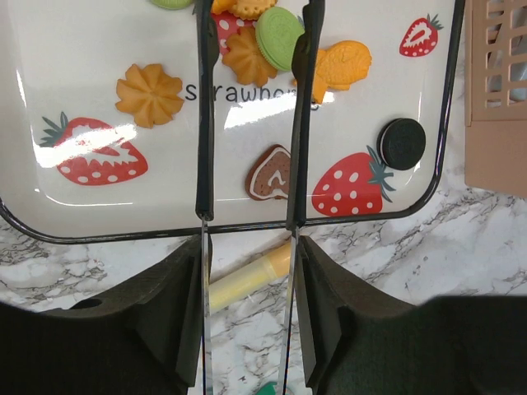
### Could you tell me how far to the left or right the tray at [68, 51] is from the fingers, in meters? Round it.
left: 0.12 meters

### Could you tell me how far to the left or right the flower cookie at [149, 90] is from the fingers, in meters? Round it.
left: 0.07 meters

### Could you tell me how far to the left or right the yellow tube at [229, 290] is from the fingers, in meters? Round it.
left: 0.02 meters

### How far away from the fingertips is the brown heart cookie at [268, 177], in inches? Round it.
4 inches

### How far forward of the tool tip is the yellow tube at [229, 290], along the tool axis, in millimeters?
33 millimeters

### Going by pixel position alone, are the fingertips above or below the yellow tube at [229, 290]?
above

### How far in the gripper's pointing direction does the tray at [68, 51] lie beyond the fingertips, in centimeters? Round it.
12 centimeters

